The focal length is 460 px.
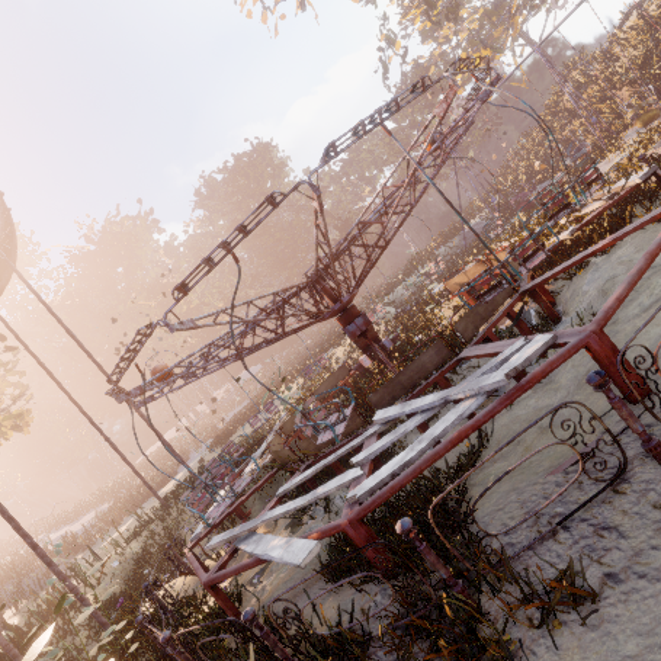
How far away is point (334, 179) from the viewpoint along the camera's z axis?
68.6 m

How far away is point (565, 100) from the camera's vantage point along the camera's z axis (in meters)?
37.6

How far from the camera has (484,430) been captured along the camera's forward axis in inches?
299

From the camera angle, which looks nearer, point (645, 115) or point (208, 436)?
point (645, 115)

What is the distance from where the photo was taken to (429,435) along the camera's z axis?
5.31 metres

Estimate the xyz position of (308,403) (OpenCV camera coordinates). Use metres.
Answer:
(-0.32, 1.02, 6.38)

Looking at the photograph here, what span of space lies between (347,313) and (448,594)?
6964mm

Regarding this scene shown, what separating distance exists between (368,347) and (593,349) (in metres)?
8.16

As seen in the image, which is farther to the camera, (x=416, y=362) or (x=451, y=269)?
(x=451, y=269)

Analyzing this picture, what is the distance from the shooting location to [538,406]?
7.16 metres

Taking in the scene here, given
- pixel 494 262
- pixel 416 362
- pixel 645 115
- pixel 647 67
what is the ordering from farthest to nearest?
pixel 647 67, pixel 645 115, pixel 494 262, pixel 416 362

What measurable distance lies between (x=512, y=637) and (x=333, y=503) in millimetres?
4618

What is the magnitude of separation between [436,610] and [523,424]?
12.0 feet

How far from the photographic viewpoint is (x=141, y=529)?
17.0 meters

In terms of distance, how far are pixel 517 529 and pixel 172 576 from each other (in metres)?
12.2

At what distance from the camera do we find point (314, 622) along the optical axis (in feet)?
17.2

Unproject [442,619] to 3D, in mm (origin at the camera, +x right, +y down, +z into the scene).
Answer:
(957, 2505, 3928)

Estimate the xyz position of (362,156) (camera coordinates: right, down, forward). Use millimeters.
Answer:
(4551, -25954, 72245)

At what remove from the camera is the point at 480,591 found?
13.2ft

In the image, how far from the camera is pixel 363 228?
10.7 metres

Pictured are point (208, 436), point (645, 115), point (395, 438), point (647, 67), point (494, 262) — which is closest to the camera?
point (395, 438)

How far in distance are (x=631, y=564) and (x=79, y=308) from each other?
70523 mm

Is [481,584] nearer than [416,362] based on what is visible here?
Yes
